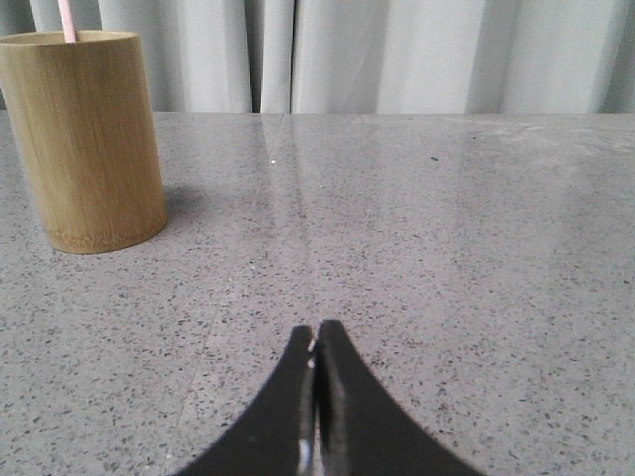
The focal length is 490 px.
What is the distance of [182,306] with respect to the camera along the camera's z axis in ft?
0.874

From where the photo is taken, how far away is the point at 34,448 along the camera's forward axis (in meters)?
0.186

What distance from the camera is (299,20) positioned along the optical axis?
2.031ft

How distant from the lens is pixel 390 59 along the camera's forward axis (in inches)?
25.89

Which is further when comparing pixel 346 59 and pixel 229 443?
pixel 346 59

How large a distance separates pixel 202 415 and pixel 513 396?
0.130 meters

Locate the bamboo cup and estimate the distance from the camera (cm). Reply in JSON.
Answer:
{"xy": [85, 137], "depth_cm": 28.4}

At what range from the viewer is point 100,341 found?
241 mm

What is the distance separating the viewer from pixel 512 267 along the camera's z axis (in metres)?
0.304

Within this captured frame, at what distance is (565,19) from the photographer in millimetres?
609

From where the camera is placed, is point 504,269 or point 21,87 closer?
point 21,87

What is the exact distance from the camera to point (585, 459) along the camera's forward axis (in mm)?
182

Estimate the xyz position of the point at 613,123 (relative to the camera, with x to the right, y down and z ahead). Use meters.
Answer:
(0.374, -0.129, 0.616)

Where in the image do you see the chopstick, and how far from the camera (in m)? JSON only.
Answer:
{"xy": [68, 18], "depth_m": 0.318}

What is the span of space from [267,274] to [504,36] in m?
0.506

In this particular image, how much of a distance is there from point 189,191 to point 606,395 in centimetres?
32.4

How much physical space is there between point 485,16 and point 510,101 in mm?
122

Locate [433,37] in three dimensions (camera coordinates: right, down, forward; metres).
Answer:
(0.152, -0.243, 0.630)
